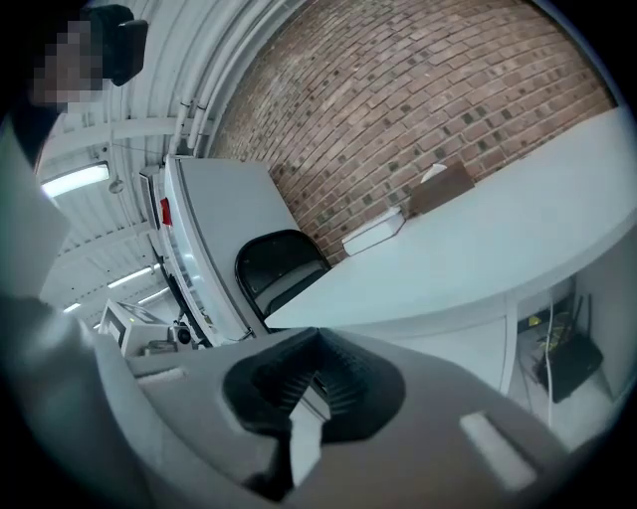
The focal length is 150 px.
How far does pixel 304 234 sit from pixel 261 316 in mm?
442

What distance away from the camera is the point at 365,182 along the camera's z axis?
2.091ft

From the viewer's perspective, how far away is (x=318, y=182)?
2.525ft

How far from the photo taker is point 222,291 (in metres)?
0.46

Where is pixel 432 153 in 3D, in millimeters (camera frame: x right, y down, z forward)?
(446, -401, 444)

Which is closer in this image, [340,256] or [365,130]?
[365,130]

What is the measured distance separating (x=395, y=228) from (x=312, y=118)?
74.9 cm

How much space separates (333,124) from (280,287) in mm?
807

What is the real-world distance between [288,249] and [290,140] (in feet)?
2.19

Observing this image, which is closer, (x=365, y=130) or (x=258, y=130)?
(x=365, y=130)

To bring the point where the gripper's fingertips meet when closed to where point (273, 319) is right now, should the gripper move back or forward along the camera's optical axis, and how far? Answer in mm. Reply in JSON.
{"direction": "forward", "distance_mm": 166}

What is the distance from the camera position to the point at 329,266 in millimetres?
795

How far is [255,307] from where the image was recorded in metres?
0.47

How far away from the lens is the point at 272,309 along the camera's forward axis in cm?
50.4

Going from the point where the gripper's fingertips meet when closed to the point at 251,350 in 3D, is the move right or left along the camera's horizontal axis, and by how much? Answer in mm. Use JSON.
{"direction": "left", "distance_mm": 29}

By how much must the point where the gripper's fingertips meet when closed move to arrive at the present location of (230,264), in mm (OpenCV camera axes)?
(-318, -19, 406)

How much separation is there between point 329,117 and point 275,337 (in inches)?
35.85

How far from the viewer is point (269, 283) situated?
1.788 feet

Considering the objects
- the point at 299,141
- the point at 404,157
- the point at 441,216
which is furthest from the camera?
the point at 299,141

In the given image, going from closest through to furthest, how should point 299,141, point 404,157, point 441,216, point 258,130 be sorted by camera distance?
point 441,216 < point 404,157 < point 299,141 < point 258,130

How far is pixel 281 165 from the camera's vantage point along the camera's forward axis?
2.842 ft

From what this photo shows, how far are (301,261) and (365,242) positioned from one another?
33.6cm

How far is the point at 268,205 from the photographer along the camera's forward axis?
2.484ft

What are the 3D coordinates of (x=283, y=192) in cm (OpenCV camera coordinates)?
(-23.0, -41.2, 92.8)

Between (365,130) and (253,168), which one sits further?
(253,168)

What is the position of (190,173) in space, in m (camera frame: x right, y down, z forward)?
(-0.567, -0.365, 0.504)

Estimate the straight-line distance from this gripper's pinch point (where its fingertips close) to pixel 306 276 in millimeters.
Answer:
588
